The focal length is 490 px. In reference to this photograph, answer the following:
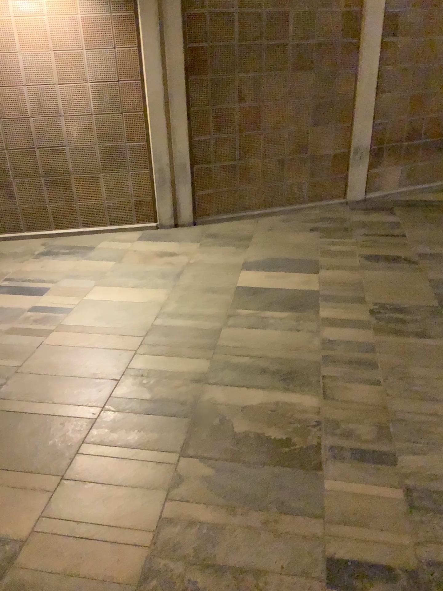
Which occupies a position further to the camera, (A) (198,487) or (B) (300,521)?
(A) (198,487)

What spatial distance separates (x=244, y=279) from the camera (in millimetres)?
3682

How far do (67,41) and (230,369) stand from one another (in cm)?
307

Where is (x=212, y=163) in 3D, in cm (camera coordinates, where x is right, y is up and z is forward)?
(-8, 120, 468)

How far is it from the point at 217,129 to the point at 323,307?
2.18 meters

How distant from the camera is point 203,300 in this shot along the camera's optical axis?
3.40m

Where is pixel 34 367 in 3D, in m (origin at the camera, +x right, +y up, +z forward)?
(-1.04, -0.43, 2.72)

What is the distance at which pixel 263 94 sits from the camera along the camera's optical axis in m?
4.52

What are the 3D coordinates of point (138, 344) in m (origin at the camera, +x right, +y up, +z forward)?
(-0.49, -0.33, 2.92)

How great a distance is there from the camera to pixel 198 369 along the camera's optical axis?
267 centimetres

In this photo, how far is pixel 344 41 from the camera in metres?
4.57

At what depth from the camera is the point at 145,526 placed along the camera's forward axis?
1.79 m

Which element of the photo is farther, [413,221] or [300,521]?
[413,221]

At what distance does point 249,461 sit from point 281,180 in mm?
3469

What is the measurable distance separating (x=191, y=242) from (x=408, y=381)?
2.43 metres

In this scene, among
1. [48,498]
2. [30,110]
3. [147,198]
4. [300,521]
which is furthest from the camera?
[147,198]

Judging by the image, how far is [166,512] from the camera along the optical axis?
184 centimetres

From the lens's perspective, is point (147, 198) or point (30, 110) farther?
point (147, 198)

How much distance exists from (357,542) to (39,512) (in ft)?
3.86

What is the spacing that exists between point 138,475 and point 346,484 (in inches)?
32.9

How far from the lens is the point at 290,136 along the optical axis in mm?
4773

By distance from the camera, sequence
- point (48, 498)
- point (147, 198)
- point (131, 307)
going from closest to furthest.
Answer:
1. point (48, 498)
2. point (131, 307)
3. point (147, 198)

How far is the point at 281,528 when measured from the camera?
1.76 m
